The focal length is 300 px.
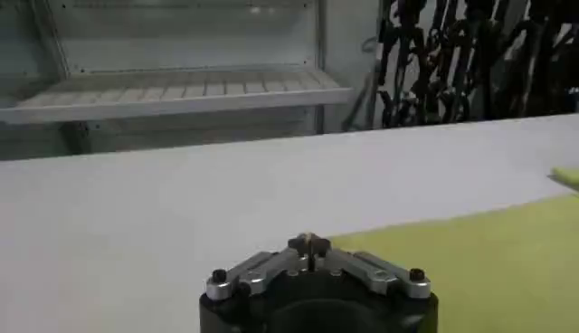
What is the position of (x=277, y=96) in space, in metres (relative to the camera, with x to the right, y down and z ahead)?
(-0.036, -0.203, 0.820)

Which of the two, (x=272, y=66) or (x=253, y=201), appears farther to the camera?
(x=272, y=66)

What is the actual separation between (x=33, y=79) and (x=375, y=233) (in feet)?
3.625

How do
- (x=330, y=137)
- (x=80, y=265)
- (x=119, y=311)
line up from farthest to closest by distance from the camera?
1. (x=330, y=137)
2. (x=80, y=265)
3. (x=119, y=311)

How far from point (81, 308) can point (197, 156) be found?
8.09 inches

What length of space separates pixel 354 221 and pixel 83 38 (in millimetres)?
1143

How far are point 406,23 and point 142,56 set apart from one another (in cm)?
90.5

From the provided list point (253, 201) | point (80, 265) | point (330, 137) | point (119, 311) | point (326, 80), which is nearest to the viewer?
point (119, 311)

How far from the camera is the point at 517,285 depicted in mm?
202

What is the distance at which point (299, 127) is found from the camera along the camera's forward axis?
49.99 inches

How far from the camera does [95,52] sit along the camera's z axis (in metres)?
1.009

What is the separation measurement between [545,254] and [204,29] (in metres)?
1.114

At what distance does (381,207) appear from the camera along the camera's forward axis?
0.280 metres

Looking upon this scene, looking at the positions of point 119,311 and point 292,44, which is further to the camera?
point 292,44

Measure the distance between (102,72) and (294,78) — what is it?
2.204 ft

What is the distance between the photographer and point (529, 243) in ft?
0.774

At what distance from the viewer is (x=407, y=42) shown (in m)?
0.958

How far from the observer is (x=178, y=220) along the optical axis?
26.3cm

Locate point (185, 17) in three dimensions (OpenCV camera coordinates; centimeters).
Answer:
(-36.2, -52.4, 102.0)

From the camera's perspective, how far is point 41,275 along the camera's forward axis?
21.1 centimetres

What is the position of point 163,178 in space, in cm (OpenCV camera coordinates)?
(-13.7, 0.9, 32.2)

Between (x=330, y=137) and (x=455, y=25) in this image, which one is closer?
(x=330, y=137)

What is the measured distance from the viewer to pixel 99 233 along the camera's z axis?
249 millimetres
